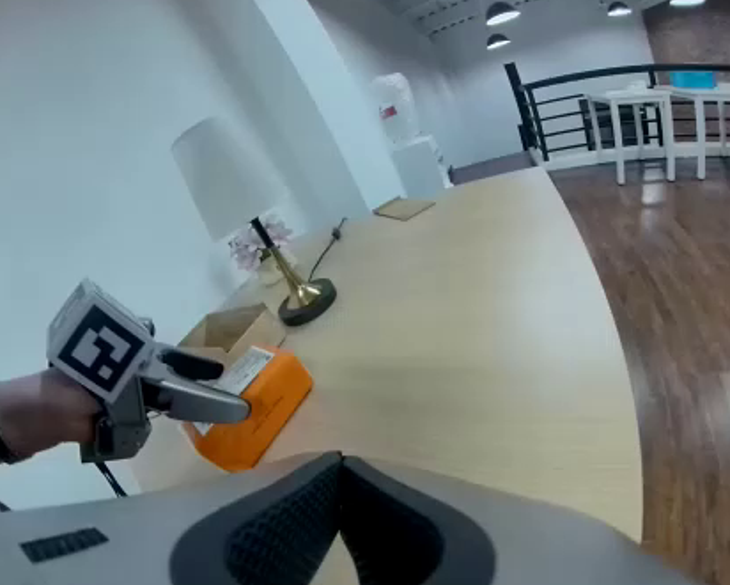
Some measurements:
Prompt: How much distance separates the camera from the surface at (204, 211)? Give it in cm. No need to be exact. Don't use digits.
Response: Thirty-eight centimetres

Prompt: Of the two, the surface at (197, 428) and the surface at (344, 139), which one is farther back?
Response: The surface at (344, 139)

Prompt: What distance separates the surface at (344, 139) from the surface at (204, 211)? Give it in cm. No need to be exact. Don't use digits.
Response: One hundred seven centimetres

Prompt: Could you estimate how far the surface at (449, 382) is from the camera? Give it in cm. No need to be exact. Don't use digits.
Response: Twenty-six centimetres

Prompt: What's the spatial distance between the surface at (140, 259) and the surface at (449, 382)? Give it in cm. No need to be exact. Don't use digits.
Response: Eighty-nine centimetres

Prompt: Depth-wise, the surface at (202, 440) or the surface at (140, 259): which comes first?
Response: The surface at (202, 440)

